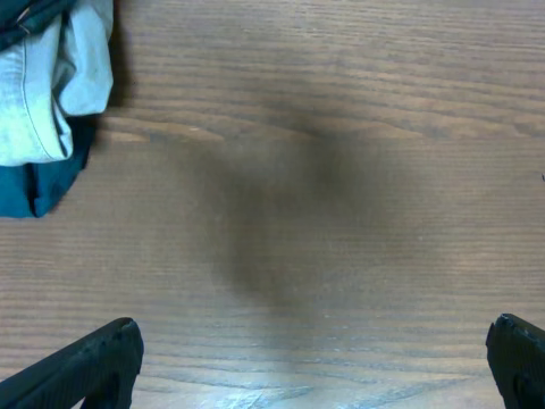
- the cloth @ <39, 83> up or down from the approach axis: up
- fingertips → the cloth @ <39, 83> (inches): 9.6
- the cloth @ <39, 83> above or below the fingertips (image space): above
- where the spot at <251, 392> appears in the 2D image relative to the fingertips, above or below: below
